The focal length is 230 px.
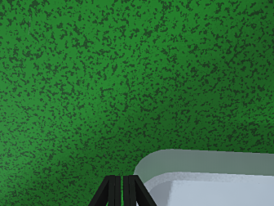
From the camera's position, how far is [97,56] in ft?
0.44

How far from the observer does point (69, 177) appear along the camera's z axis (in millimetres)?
171

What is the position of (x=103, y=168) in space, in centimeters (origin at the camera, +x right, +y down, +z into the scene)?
(-2.5, 4.9, 16.9)

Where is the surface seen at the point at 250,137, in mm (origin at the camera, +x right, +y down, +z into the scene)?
(78, 24, 165)

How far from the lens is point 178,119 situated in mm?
156

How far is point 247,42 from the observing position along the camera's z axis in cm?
13.8

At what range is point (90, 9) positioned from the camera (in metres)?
0.12

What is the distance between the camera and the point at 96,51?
134 mm

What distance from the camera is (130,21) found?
0.13 m

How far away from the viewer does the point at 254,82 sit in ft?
0.49

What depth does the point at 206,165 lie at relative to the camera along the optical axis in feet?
0.50
